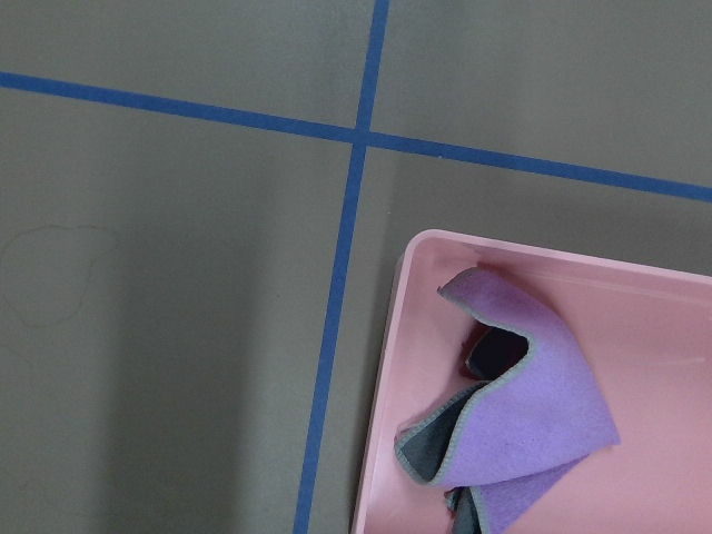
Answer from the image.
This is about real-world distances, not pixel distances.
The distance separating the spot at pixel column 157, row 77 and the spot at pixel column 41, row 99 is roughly 79 millimeters.
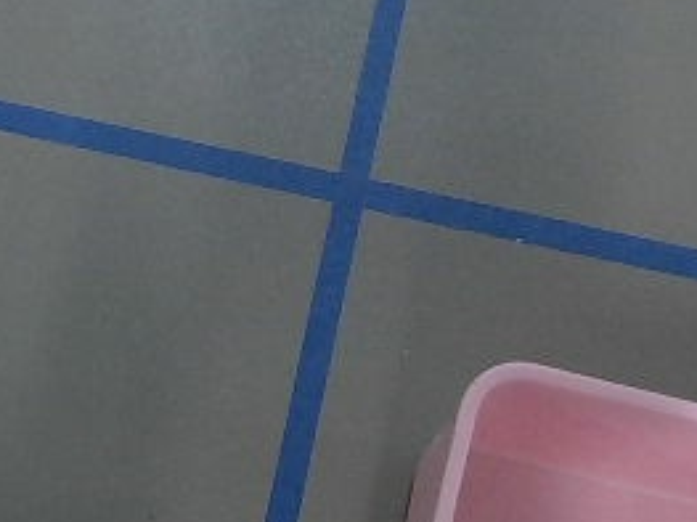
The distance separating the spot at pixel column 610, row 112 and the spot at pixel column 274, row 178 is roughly 116 millimeters.
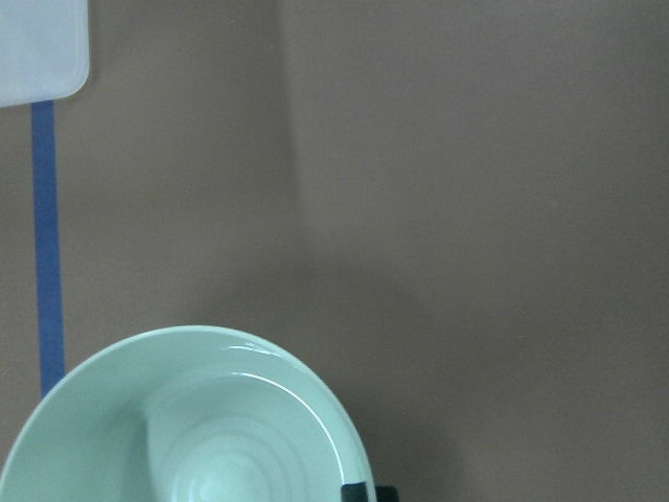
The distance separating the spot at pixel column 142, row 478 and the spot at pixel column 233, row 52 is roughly 171 millimeters.
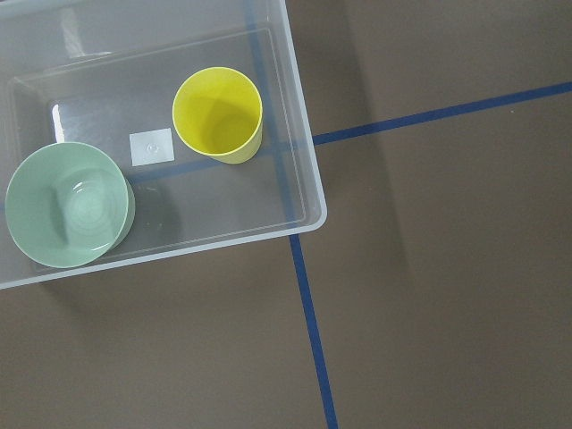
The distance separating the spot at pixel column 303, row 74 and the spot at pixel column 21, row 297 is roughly 372 millimeters.
